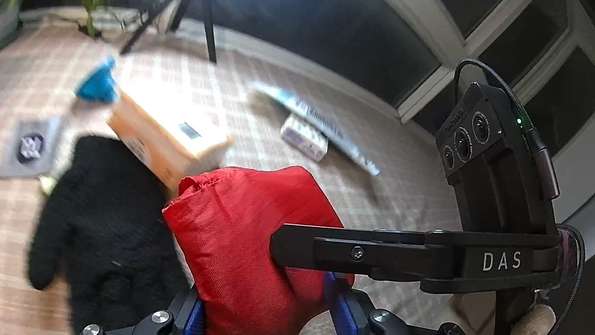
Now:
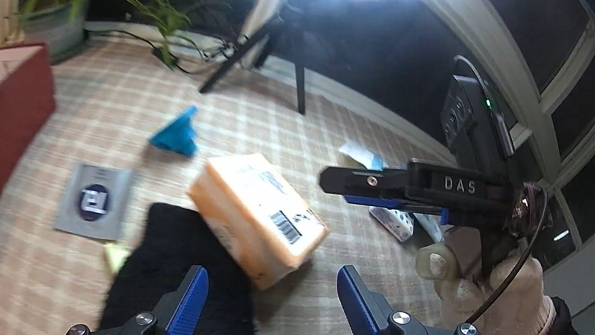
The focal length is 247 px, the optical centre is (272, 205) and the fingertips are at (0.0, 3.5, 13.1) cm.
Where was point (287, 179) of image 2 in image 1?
[198, 111]
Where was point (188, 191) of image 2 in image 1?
[107, 121]
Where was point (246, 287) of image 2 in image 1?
[158, 188]
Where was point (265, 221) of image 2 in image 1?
[171, 129]
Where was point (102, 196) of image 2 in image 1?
[37, 143]
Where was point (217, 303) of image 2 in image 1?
[135, 209]
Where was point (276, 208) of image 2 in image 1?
[182, 121]
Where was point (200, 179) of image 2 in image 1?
[116, 108]
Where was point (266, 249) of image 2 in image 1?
[171, 149]
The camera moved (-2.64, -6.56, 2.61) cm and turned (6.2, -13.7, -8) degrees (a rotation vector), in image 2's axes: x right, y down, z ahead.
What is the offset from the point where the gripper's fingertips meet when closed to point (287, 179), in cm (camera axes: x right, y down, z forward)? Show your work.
Same point in image 1: (198, 111)
Lens distortion: too large to triangulate
Estimated depth ≈ 30.5 cm
Right of the camera = (x − centre x) × depth ÷ focal length = (287 − 272) × 30.5 ÷ 247 = 1.9 cm
Down from the camera = (y − centre y) × depth ÷ focal length = (179 − 205) × 30.5 ÷ 247 = -3.2 cm
Offset = (right, down, depth) − fingertips = (1.9, -3.2, 30.5) − (0.0, 3.5, 13.1) = (1.9, -6.7, 17.4) cm
Would the fingertips close on that exact spot? no
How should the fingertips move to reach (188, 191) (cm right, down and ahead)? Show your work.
Same point in image 1: (107, 121)
Lens distortion: too large to triangulate
Estimated depth ≈ 20.3 cm
Right of the camera ≈ -7.2 cm
Down from the camera ≈ -1.2 cm
Offset = (right, down, depth) − fingertips = (-7.2, -1.2, 20.3) − (0.0, 3.5, 13.1) = (-7.2, -4.7, 7.2) cm
Would the fingertips close on that exact spot? no
